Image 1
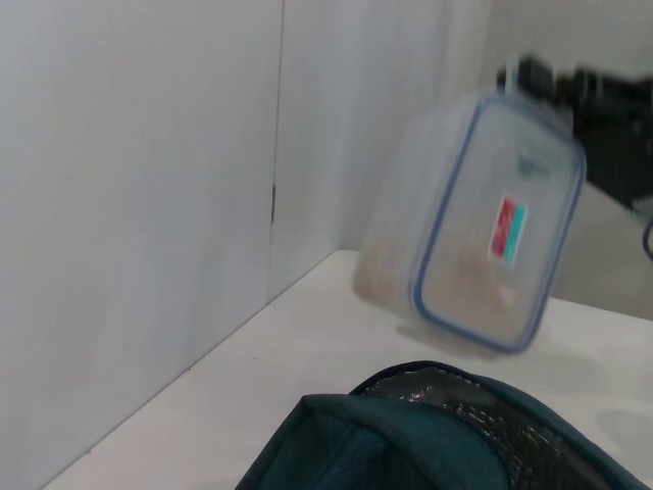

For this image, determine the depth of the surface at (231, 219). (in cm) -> ~59.5 centimeters
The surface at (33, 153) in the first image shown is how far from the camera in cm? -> ~36.4 centimeters
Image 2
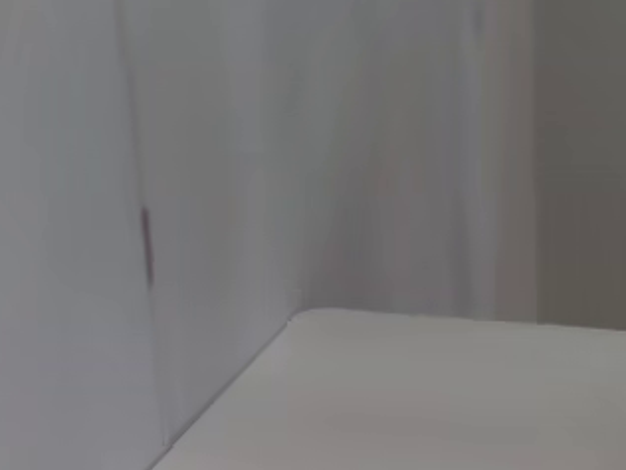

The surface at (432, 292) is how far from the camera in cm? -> ~124.5 centimeters
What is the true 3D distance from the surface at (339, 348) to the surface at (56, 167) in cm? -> ~33.3 centimeters
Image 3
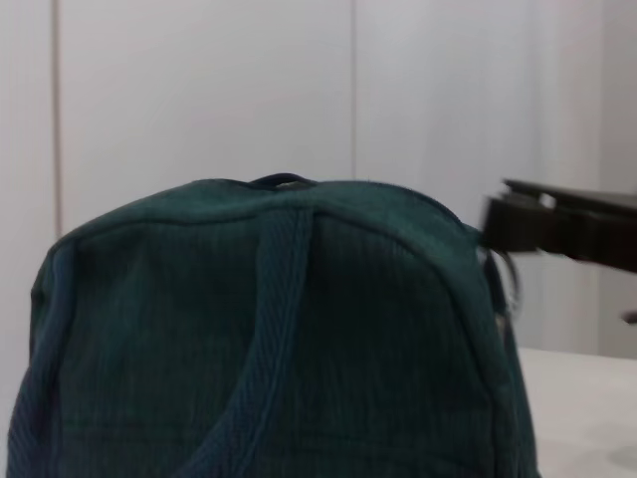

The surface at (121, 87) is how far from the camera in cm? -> ~49.1 centimeters
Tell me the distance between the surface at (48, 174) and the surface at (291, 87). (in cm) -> ~28.5 centimeters
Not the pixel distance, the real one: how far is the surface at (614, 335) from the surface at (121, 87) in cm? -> ~152.5 centimeters
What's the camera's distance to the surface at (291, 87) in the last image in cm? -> ~64.5 centimeters
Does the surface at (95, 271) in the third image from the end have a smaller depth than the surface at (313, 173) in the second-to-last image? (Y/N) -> Y
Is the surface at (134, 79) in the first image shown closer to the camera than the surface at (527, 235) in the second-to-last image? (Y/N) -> Y
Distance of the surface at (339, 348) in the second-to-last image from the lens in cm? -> ~84.9 centimeters
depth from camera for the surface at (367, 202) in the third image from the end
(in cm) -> ~98.2 centimeters
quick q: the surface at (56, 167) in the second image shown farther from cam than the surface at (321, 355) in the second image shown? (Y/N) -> N
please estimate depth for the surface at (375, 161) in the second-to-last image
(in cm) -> ~102.8 centimeters
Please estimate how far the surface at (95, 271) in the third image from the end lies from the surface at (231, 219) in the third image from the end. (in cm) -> ~17.8 centimeters
